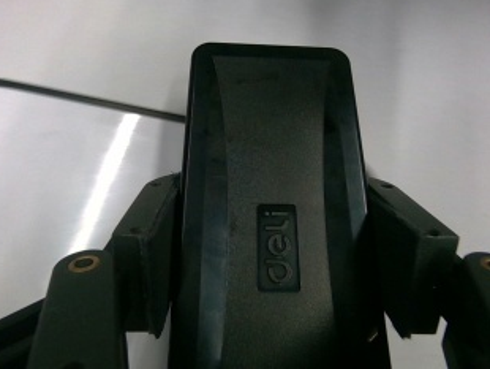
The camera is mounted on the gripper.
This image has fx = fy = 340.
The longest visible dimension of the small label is 1.9 centimetres.
